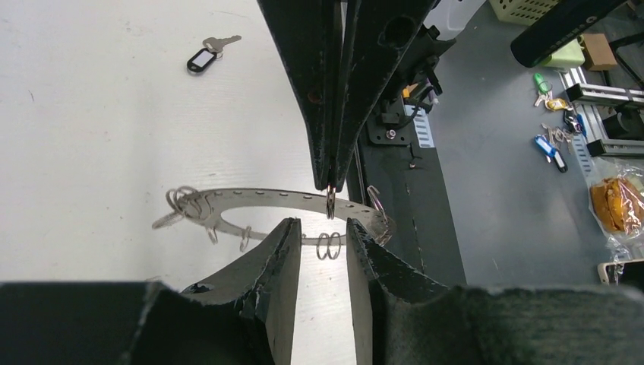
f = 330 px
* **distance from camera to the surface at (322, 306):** 37.8 cm
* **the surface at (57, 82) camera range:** 35.8 cm
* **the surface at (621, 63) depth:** 265.6 cm
